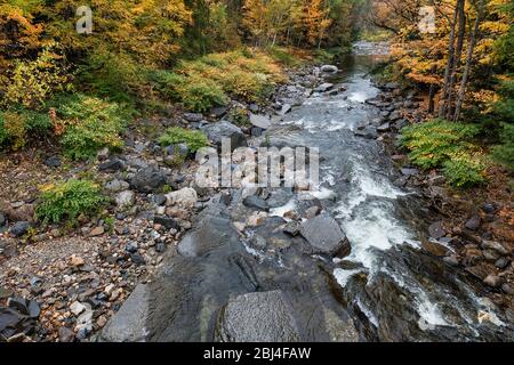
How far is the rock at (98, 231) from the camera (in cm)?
678.9
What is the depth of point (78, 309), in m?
5.21
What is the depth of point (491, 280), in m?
6.40
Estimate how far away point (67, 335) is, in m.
4.84
